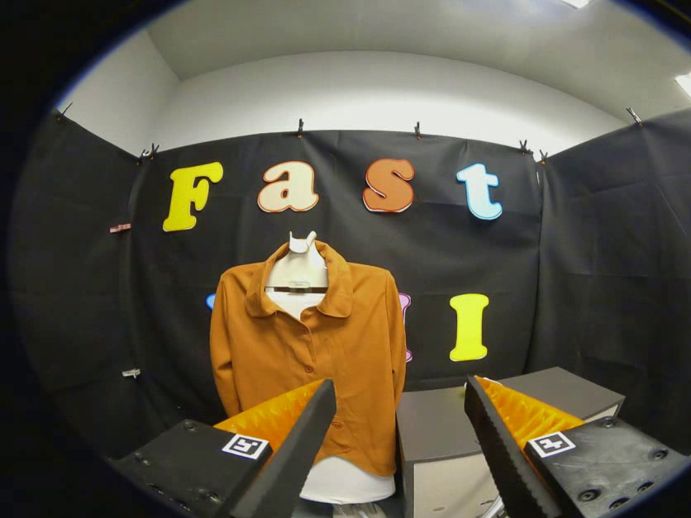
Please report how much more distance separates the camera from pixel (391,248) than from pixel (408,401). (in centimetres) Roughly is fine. I'd say 40 cm.
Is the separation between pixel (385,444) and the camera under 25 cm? No.
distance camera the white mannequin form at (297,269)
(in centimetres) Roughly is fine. 57 cm, roughly.
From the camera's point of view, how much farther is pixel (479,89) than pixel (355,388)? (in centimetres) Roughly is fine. About 62 cm.
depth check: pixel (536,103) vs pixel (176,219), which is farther pixel (536,103)
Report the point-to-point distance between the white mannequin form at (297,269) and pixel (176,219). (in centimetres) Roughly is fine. Close to 76 cm.
